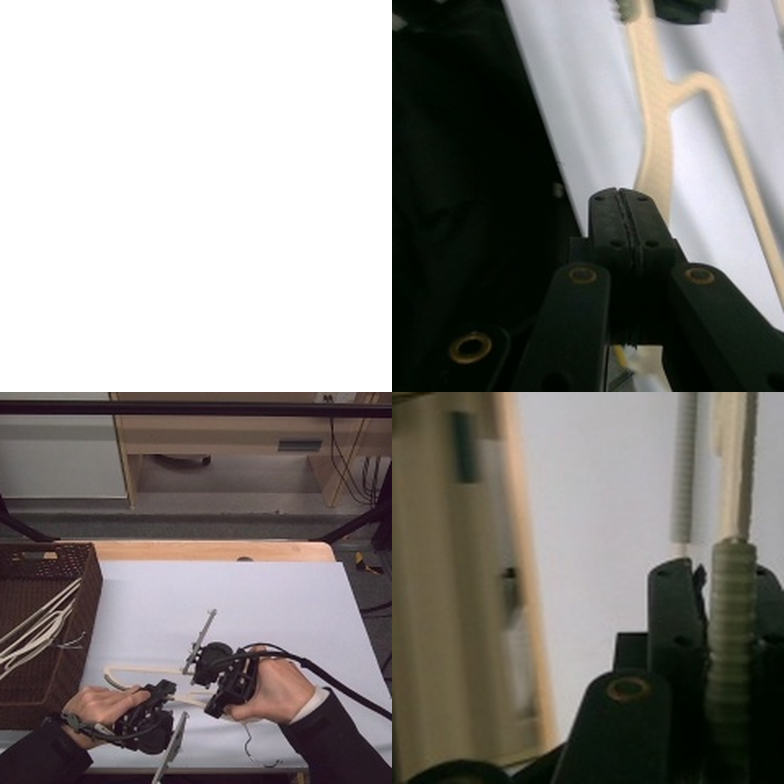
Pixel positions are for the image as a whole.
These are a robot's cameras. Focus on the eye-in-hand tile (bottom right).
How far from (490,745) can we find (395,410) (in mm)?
940

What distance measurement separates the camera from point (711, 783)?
3.10 inches

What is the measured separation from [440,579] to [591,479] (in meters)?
1.170

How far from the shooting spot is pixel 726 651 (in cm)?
8.2

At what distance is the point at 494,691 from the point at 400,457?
679mm

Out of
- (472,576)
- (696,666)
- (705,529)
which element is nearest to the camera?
(696,666)

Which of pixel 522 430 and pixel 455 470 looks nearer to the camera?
pixel 522 430

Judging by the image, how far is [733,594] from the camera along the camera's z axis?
0.083m

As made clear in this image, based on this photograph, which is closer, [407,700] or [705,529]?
[705,529]

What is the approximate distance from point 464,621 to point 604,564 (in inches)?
46.29

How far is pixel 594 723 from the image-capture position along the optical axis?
0.223 ft

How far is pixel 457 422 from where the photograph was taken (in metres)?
1.580

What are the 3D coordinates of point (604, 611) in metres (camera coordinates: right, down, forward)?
(0.013, 0.018, 0.409)

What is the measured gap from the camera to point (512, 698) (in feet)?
5.079

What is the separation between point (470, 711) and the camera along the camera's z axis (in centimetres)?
149.4

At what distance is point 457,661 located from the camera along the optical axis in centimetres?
149.7

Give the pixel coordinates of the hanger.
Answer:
[730, 648]

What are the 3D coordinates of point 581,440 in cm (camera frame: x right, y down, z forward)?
(-0.4, -11.4, 41.6)
